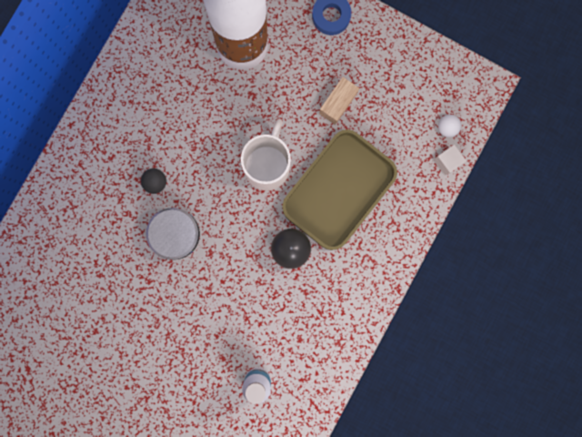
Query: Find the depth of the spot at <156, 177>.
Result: Depth: 111.3 cm.
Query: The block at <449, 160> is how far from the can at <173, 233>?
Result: That's roughly 47.1 cm.
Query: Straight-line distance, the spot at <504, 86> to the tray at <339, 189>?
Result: They're about 33.7 cm apart.
